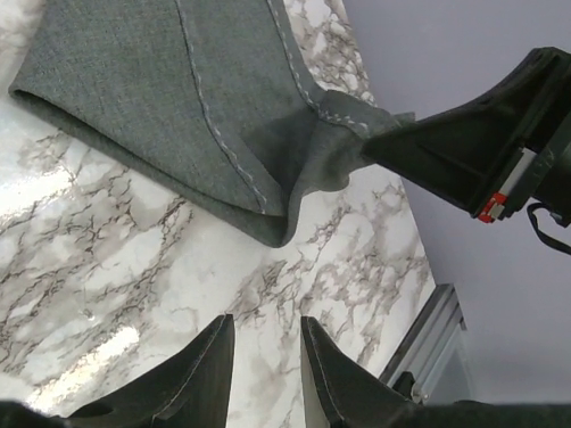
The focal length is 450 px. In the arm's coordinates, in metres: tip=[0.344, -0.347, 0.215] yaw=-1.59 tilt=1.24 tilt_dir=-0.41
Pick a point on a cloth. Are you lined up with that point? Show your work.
Cloth: pixel (187, 84)
Spot straight below the gripper: (44, 339)
Offset right in the image ≈ 0.079 m
Offset up in the image ≈ 0.204 m
Image right, in the arm's axes = (cos(yaw), sin(yaw)) = (cos(-1.59), sin(-1.59)) = (-0.019, -1.000)
Image up, in the arm's axes = (-sin(yaw), cos(yaw)) = (1.000, -0.019)
Move = offset right * image right + offset up * image up = 0.079 * (-0.019, -1.000) + 0.204 * (1.000, -0.019) = (0.202, -0.083) m
Goal = tip + move = (0.344, -0.347) + (0.202, -0.083) = (0.546, -0.430) m
Distance to move = sqrt(0.202^2 + (-0.083)^2) = 0.218 m
Lined up (within 0.02 m)? 0.218 >= 0.02, so no
